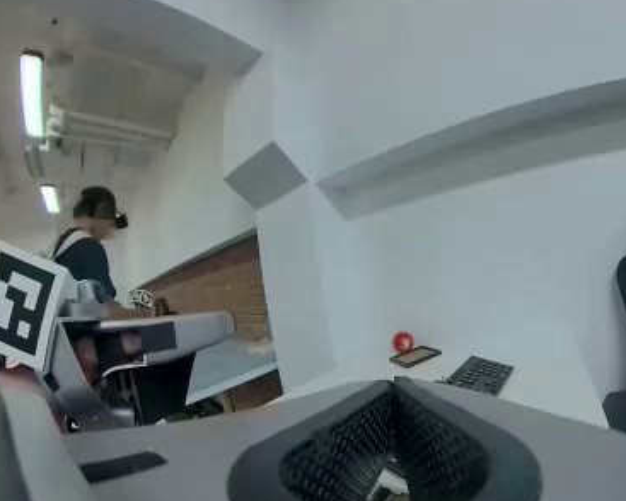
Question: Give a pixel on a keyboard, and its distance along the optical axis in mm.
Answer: (481, 374), 530 millimeters

